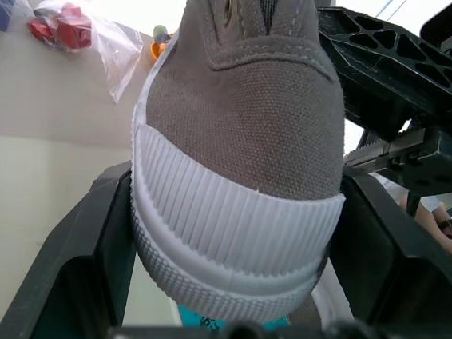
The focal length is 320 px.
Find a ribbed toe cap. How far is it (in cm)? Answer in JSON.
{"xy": [238, 225], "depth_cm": 6.1}
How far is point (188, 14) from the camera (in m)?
0.088
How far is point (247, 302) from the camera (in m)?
0.065
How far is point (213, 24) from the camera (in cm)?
7.8
